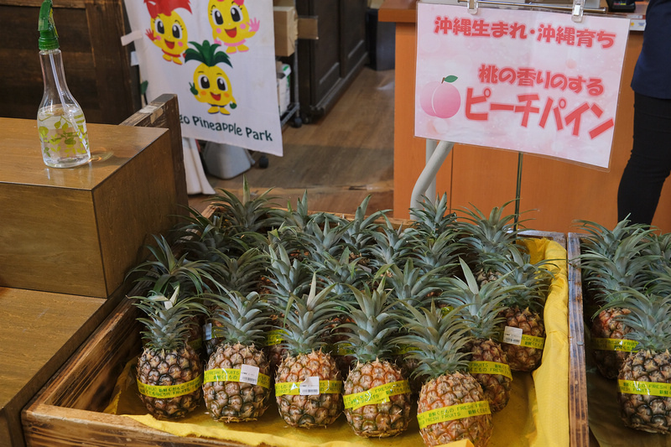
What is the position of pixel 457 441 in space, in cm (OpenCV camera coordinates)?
(22, 39, 113)

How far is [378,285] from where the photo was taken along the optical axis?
4.83 ft

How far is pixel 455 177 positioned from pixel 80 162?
1.87 metres

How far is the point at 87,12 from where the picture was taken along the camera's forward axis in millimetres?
3418

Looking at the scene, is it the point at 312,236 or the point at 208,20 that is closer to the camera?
the point at 312,236

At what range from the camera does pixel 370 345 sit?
1297 mm

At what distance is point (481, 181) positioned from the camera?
293cm

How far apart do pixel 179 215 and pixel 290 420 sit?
68cm

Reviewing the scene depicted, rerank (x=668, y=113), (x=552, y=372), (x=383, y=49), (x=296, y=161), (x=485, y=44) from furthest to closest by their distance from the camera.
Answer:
(x=383, y=49), (x=296, y=161), (x=668, y=113), (x=485, y=44), (x=552, y=372)

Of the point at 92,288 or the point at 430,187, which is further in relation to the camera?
the point at 430,187

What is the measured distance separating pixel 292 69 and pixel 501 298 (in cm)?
357

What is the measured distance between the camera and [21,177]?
4.65ft

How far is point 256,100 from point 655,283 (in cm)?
228

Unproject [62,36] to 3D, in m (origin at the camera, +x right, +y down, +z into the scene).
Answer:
(-1.50, -1.02, 3.50)

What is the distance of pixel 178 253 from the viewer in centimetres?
167

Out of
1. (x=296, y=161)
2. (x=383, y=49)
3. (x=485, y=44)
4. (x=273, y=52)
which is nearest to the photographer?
(x=485, y=44)

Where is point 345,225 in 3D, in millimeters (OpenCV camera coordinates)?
(27, 4, 1632)

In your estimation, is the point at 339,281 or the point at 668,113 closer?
the point at 339,281

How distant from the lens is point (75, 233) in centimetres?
141

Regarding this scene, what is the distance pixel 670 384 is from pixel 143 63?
118 inches

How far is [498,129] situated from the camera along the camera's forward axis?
1.59 metres

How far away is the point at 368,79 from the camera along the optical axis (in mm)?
5812

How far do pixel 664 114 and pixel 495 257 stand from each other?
932mm
